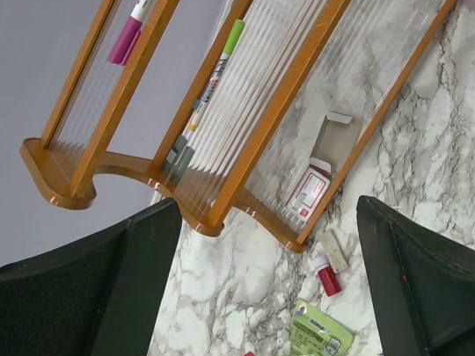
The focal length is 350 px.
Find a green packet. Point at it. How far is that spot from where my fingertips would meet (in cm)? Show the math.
Where the fingertips would meet: pixel (267, 204), depth ≈ 14.9 cm
Green packet: pixel (321, 341), depth ≈ 44.3 cm
Ahead = object depth − fingertip depth = 44.3 − 14.9 = 29.4 cm
Right of the fingertips ≈ 5.5 cm
Down from the fingertips ≈ 21.5 cm
Distance = √(ahead² + right² + down²) = √(29.4² + 5.5² + 21.5²) = 36.8 cm
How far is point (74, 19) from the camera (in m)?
0.489
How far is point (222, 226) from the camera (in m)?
0.383
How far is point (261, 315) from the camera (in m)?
0.508
